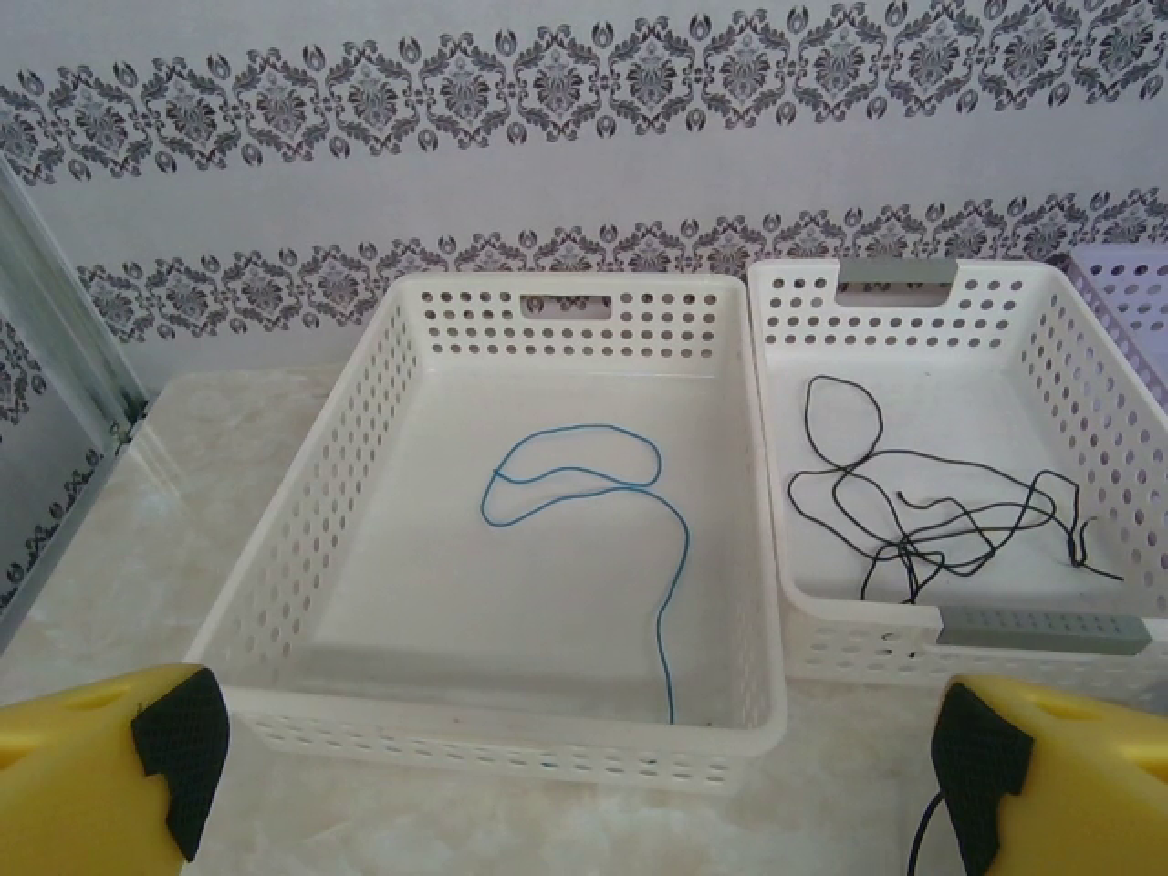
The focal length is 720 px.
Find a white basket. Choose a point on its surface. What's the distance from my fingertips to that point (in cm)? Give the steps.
Where the fingertips would meet: pixel (577, 706), depth ≈ 9.4 cm
White basket: pixel (384, 628), depth ≈ 40.8 cm
Ahead = object depth - fingertip depth = 40.8 - 9.4 = 31.4 cm
Right of the fingertips ≈ -10.8 cm
Down from the fingertips ≈ 7.1 cm
Distance = √(ahead² + right² + down²) = √(31.4² + (-10.8)² + 7.1²) = 34.0 cm
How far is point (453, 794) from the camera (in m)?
0.339
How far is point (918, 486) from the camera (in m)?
0.455
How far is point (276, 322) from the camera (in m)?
0.572
